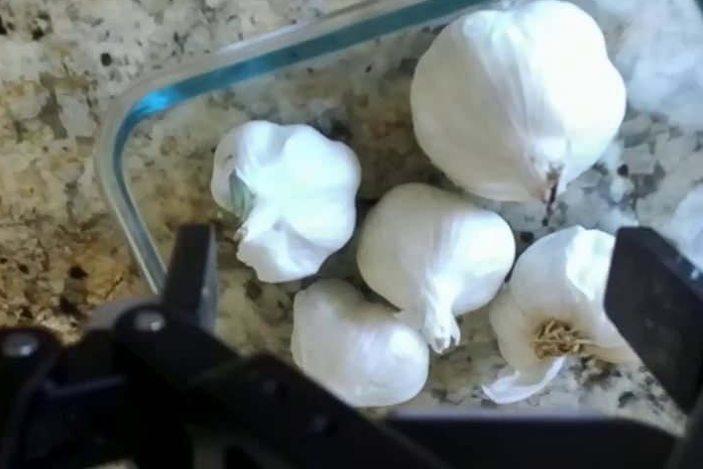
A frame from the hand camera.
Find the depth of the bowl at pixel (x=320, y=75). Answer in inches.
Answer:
about 9.6in
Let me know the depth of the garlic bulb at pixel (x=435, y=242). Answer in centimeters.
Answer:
about 22.4cm
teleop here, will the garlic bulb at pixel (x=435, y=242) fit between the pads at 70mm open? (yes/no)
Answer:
yes
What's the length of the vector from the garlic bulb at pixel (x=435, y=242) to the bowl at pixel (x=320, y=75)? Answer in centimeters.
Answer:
about 6.8cm
